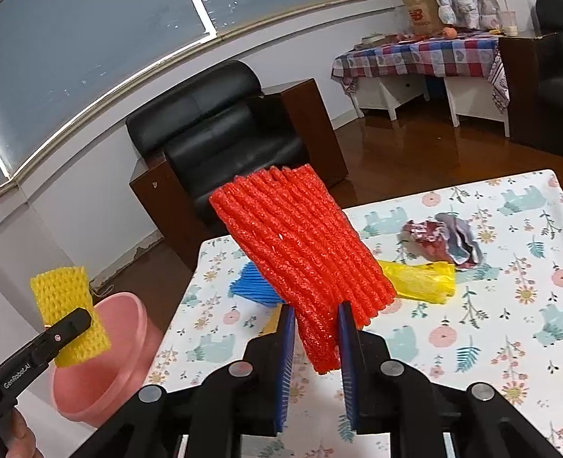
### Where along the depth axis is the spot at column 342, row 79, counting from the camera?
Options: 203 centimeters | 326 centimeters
203 centimeters

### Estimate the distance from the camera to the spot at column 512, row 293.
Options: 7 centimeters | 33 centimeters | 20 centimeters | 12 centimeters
20 centimeters

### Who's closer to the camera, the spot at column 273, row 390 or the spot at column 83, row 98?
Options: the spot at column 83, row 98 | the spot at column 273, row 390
the spot at column 273, row 390

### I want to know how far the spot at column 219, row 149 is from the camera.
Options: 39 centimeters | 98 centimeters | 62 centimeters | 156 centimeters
156 centimeters

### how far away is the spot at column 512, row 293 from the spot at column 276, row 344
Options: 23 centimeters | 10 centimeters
23 centimeters

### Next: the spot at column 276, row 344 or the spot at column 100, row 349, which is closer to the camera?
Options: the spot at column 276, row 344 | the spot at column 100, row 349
the spot at column 276, row 344

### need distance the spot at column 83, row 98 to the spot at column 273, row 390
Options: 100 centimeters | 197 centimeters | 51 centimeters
197 centimeters

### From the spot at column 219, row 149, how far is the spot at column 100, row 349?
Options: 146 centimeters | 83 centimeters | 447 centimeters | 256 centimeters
146 centimeters

